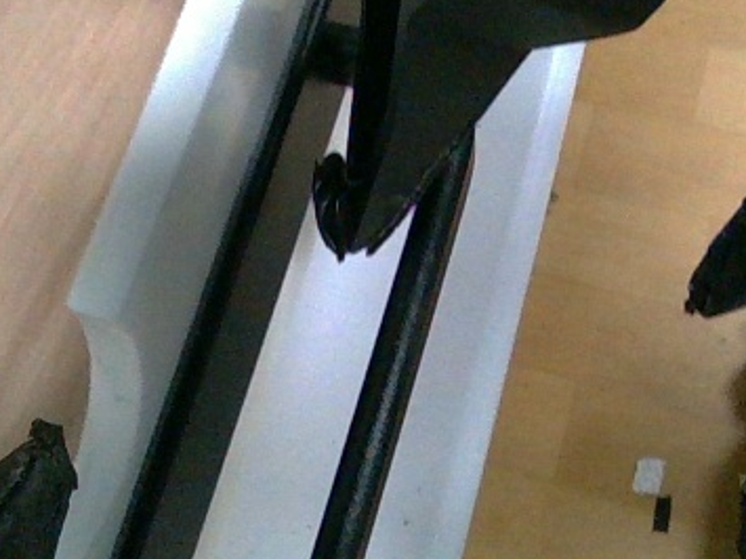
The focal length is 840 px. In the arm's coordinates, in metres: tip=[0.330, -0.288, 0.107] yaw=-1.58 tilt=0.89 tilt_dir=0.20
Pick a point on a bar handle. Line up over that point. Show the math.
Bar handle: at (368, 446)
Spot straight below the gripper: (415, 468)
Offset right in the image ≈ -0.007 m
Offset up in the image ≈ 0.003 m
Image right, in the arm's axes = (cos(yaw), sin(yaw)) = (cos(-1.58), sin(-1.58)) = (-0.009, -1.000)
Image up, in the arm's axes = (-sin(yaw), cos(yaw)) = (1.000, -0.009)
Move = offset right * image right + offset up * image up = -0.007 * (-0.009, -1.000) + 0.003 * (1.000, -0.009) = (0.003, 0.007) m
Target = tip + move = (0.330, -0.288) + (0.003, 0.007) = (0.333, -0.281) m
Distance to move = sqrt(0.003^2 + 0.007^2) = 0.008 m
Lined up before moving (within 0.02 m)? 0.008 < 0.02, so yes
